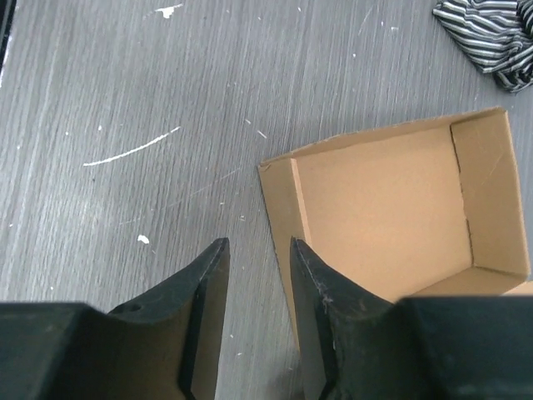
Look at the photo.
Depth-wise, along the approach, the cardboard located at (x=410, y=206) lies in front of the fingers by 15.2 centimeters.
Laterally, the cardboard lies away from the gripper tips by 17.0 centimeters to the right.
